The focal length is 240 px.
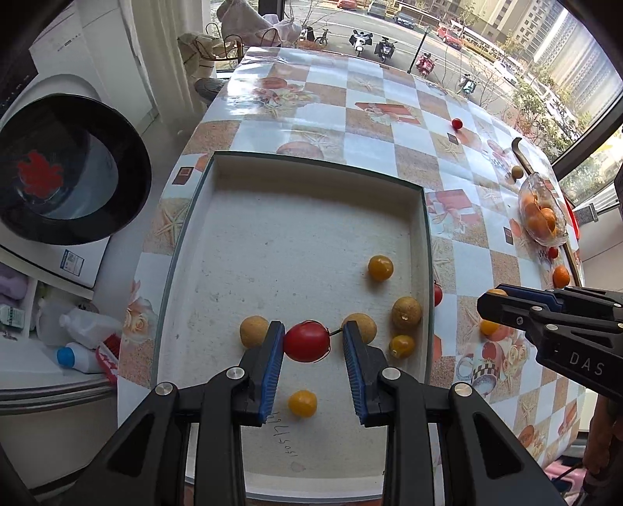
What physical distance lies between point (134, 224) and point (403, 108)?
0.96 meters

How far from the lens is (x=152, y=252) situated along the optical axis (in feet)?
0.65

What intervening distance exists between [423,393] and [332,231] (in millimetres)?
172

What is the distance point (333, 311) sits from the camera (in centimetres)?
19.7

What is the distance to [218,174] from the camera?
0.21m

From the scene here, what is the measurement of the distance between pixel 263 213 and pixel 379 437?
233 mm

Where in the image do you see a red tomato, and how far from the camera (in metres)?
(307, 340), 0.110 metres

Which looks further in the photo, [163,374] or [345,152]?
[345,152]

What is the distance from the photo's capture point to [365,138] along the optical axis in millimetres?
271

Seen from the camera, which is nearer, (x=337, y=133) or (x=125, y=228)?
(x=337, y=133)

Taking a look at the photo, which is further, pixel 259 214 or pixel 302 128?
pixel 302 128

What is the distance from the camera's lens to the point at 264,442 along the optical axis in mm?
156

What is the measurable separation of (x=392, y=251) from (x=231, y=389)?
0.20 meters

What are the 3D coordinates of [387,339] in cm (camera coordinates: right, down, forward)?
(6.4, 6.4, 19.6)

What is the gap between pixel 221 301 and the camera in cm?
18.9

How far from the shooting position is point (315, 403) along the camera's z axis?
16.0 centimetres

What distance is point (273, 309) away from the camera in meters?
0.19

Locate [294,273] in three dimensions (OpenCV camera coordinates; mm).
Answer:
(-16, 7, 204)

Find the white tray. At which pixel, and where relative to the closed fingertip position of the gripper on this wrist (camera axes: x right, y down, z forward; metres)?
(312, 218), offset (-0.001, -0.079, 0.092)
